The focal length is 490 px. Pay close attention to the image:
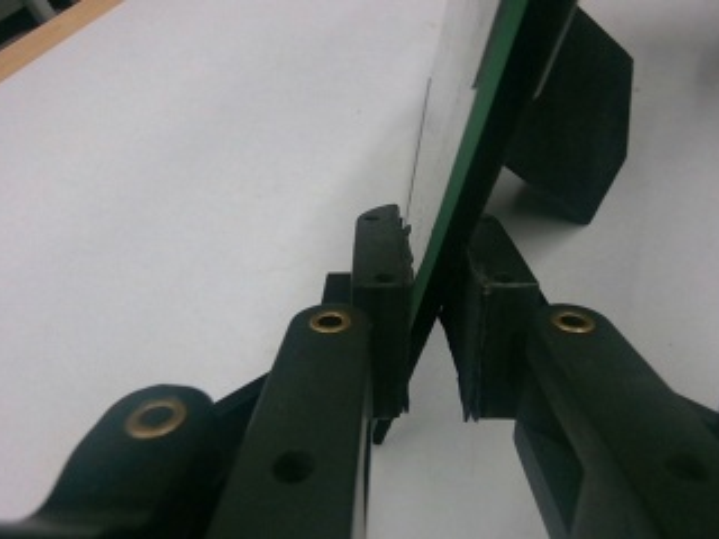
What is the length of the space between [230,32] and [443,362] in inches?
11.10

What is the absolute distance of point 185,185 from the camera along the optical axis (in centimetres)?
24.3

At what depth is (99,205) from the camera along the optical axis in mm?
243

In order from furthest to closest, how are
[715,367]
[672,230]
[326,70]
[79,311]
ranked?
[326,70]
[79,311]
[672,230]
[715,367]

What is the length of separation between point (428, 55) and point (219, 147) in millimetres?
131

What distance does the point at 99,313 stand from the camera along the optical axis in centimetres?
20.3

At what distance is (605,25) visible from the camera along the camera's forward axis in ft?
0.906

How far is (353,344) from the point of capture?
0.233ft

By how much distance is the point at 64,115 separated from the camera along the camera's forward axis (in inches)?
11.76

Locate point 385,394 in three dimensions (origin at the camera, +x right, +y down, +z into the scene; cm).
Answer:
(0.5, 2.2, 8.6)

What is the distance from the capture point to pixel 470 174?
76 mm

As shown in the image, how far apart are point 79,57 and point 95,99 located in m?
0.066

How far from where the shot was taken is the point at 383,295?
3.23 inches

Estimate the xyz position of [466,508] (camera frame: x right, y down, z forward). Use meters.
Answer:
(0.031, 0.069, 0.138)

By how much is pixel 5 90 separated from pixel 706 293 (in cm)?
40.9

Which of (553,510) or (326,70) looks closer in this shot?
(553,510)

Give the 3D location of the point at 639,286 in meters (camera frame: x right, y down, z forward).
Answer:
(0.102, 0.006, 0.171)

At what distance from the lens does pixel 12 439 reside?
0.175 meters

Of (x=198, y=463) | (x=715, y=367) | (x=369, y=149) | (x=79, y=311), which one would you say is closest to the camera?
(x=198, y=463)

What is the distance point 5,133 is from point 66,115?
3.5 centimetres

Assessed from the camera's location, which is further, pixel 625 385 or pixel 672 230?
pixel 672 230

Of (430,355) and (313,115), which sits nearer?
(430,355)

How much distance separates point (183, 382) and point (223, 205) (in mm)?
88
